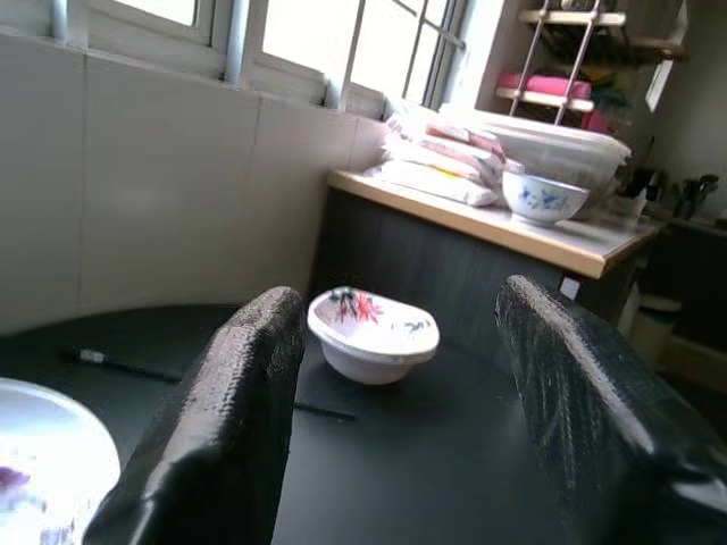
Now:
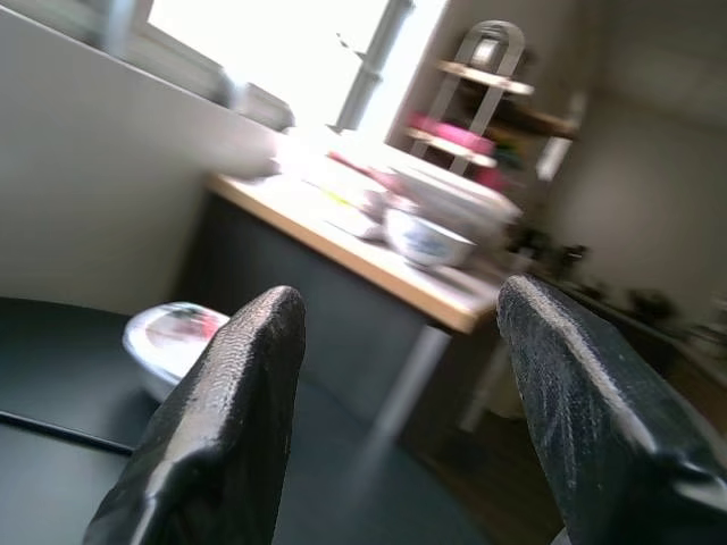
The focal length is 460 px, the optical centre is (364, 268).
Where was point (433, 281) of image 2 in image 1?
[556, 234]
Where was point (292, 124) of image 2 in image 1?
[391, 111]
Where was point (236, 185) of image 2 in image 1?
[353, 177]
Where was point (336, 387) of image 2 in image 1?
[477, 346]
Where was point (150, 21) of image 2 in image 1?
[264, 50]
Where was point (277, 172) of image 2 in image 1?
[388, 158]
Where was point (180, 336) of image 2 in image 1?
[341, 314]
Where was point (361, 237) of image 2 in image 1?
[475, 205]
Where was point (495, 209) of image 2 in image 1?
[606, 153]
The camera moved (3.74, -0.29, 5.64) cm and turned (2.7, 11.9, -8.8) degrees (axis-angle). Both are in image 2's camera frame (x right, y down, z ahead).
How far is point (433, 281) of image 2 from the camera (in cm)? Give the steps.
Match in image 1: (556, 234)
Lens distortion: small
Corrected for the turn = (556, 234) rotated by (-2.7, -11.9, 8.8) degrees = (453, 278)
Parallax in x = 453 - 433 = 20 px
Pixels from centre = 453 - 364 = 89 px
Depth = (focal length × move right - pixels from centre × move ahead) / parallax = (460 × 3.74 - 89 × 5.64) / 20 = (1720.4 - 501.96) / 20 = 1218.44 / 20 = 60.9 cm
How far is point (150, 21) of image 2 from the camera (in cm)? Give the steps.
Match in image 1: (264, 50)
Lens distortion: small
Corrected for the turn = (264, 50) rotated by (-2.7, -11.9, 8.8) degrees = (197, 43)
Parallax in x = 197 - 150 = 47 px
Pixels from centre = 197 - 364 = -167 px
Depth = (focal length × move right - pixels from centre × move ahead) / parallax = (460 × 3.74 - (-167) × 5.64) / 47 = (1720.4 - (-941.88)) / 47 = 2662.28 / 47 = 56.6 cm
